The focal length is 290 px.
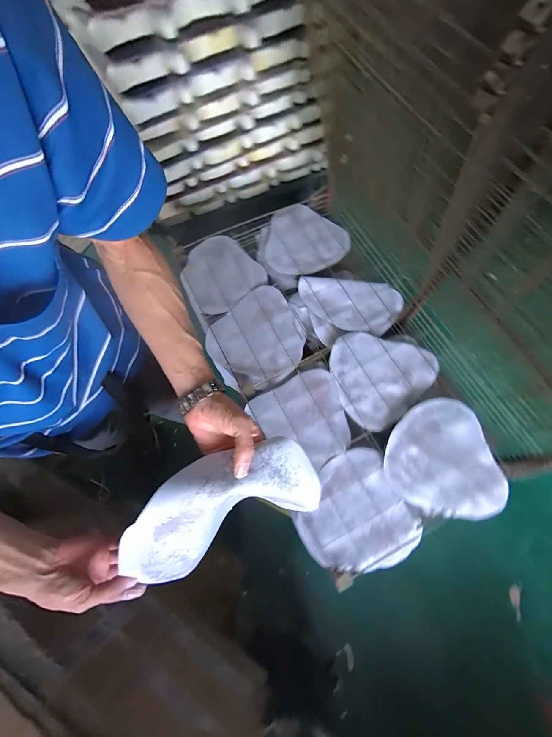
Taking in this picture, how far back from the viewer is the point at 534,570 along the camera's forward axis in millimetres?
1147

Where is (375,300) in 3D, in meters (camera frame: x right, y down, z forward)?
(0.359, -0.247, 1.049)

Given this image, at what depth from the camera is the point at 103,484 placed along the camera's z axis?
124.3cm

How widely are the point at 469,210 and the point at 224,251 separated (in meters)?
0.818

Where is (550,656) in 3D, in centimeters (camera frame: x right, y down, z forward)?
(95.7, 100.5, 101.0)

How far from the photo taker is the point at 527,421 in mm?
818

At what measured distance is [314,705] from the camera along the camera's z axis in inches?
38.51

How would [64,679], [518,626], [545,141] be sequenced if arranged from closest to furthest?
1. [545,141]
2. [64,679]
3. [518,626]

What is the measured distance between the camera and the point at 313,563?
4.417 feet

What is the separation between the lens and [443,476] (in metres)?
0.848

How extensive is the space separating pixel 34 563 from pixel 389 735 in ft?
4.207

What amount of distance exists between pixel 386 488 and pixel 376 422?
19.4 centimetres

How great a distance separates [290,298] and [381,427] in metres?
0.556

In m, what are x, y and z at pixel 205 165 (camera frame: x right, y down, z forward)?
(-0.318, -0.916, 1.308)

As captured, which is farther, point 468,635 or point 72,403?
point 468,635

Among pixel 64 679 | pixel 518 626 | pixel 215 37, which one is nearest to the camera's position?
pixel 64 679

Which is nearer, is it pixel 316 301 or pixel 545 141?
pixel 545 141

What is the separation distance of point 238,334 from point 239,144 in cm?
94.7

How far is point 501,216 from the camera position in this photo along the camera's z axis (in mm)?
506

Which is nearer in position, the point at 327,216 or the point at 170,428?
the point at 327,216

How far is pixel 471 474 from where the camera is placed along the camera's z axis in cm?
84.7

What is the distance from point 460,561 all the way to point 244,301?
4.694 feet

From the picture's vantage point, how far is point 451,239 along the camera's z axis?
0.652 metres
